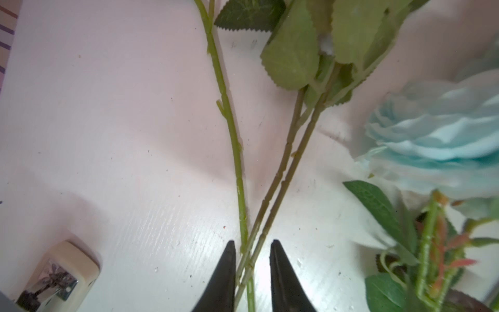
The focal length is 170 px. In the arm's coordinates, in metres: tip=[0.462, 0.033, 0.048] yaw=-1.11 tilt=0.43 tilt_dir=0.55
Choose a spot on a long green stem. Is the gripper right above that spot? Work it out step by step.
Long green stem: pixel (207, 17)
Going straight down, the gripper lands at: (252, 224)
Error right in the picture ≈ -0.029 m
Error up in the picture ≈ 0.134 m
Picture right, in the arm's axes = (cos(yaw), sin(yaw)) = (cos(-1.11), sin(-1.11)) = (0.445, -0.896)
Picture up, in the arm's axes = (-sin(yaw), cos(yaw)) = (0.896, 0.445)
Move = error right × picture right + error up × picture up = -0.029 × (0.445, -0.896) + 0.134 × (0.896, 0.445) = (0.107, 0.086) m
New position = tip + move = (0.462, 0.033) + (0.107, 0.086) = (0.569, 0.119) m
Distance to move = √(0.107² + 0.086²) = 0.137 m
Lined up (within 0.02 m)? 0.137 ≥ 0.02, so no
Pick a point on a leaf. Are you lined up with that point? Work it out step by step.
Leaf: pixel (290, 54)
Going straight down, the gripper lands at: (252, 224)
Error right in the picture ≈ 0.020 m
Error up in the picture ≈ 0.095 m
Picture right, in the arm's axes = (cos(yaw), sin(yaw)) = (cos(-1.11), sin(-1.11)) = (0.445, -0.896)
Picture up, in the arm's axes = (-sin(yaw), cos(yaw)) = (0.896, 0.445)
Move = error right × picture right + error up × picture up = 0.020 × (0.445, -0.896) + 0.095 × (0.896, 0.445) = (0.094, 0.024) m
New position = tip + move = (0.462, 0.033) + (0.094, 0.024) = (0.556, 0.057) m
Distance to move = √(0.094² + 0.024²) = 0.097 m
Lined up (within 0.02 m)? 0.097 ≥ 0.02, so no
